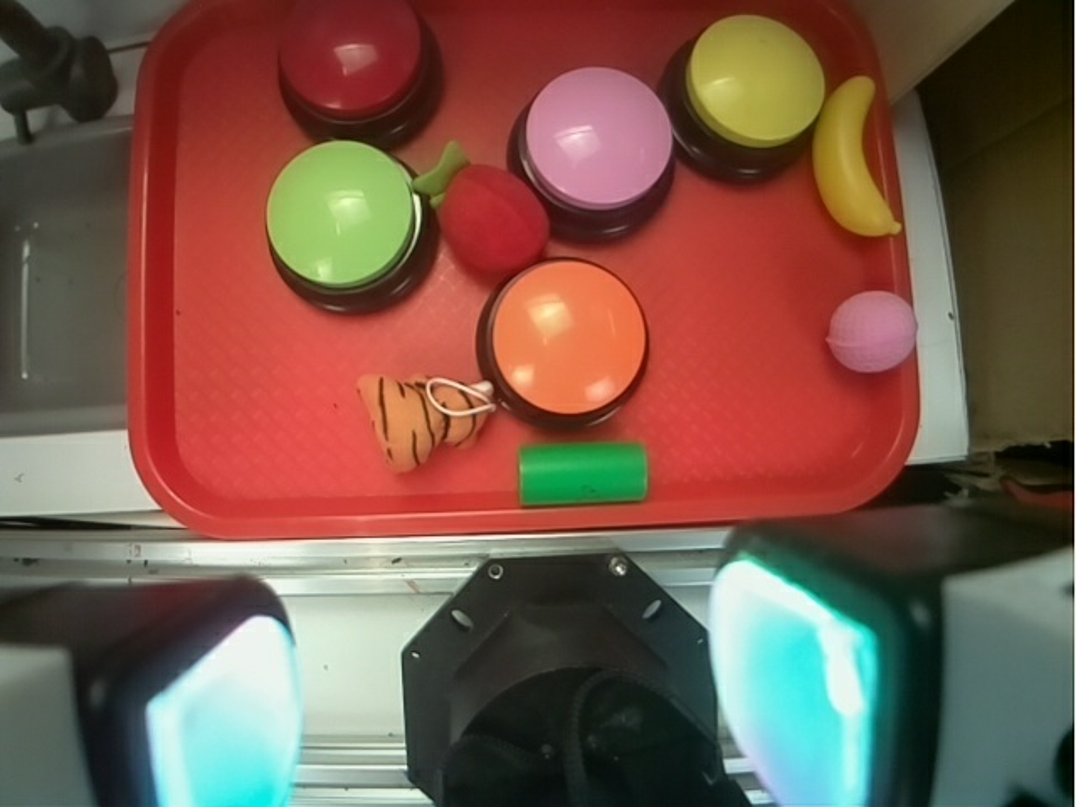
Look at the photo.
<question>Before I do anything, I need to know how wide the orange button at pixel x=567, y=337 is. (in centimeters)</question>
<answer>approximately 8.1 centimeters</answer>
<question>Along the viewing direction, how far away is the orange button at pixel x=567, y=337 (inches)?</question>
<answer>approximately 10.2 inches</answer>
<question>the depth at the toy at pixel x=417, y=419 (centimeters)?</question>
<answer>approximately 25.0 centimeters</answer>
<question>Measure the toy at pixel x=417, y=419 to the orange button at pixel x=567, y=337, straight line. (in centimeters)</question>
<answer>approximately 7.8 centimeters</answer>
